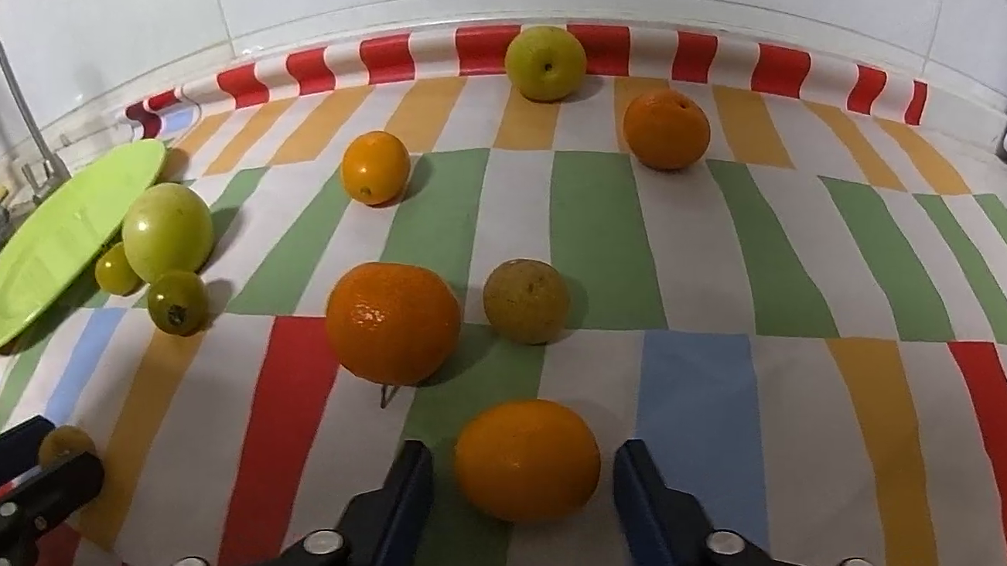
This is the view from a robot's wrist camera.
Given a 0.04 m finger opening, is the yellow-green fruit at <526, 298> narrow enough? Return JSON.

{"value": true}

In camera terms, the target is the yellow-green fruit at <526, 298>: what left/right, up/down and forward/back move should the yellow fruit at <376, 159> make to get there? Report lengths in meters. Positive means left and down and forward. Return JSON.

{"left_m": -0.066, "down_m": 0.065, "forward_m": -0.053}

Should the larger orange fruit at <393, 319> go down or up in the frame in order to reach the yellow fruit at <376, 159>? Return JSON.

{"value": "up"}

